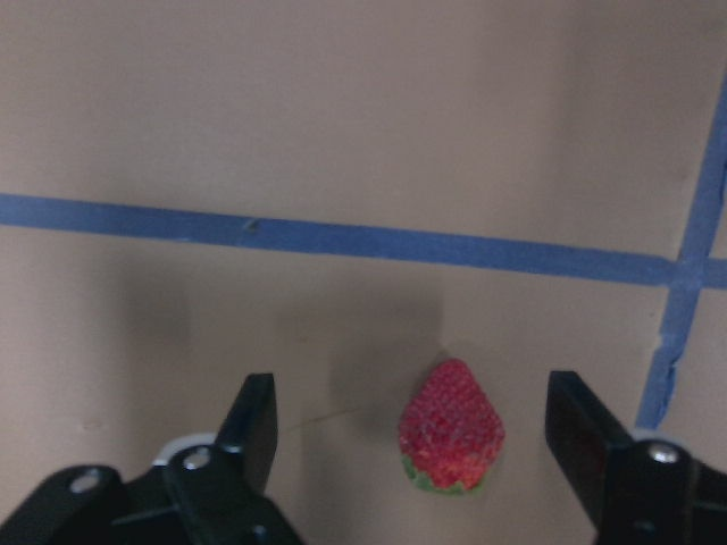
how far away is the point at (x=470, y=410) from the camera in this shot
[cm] 15.4
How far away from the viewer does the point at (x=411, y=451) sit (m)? 0.155
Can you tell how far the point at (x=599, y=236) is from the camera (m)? 0.164
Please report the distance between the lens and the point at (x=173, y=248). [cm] 16.5
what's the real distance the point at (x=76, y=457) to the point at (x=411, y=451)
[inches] 4.6
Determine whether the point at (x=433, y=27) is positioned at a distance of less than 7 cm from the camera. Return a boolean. false
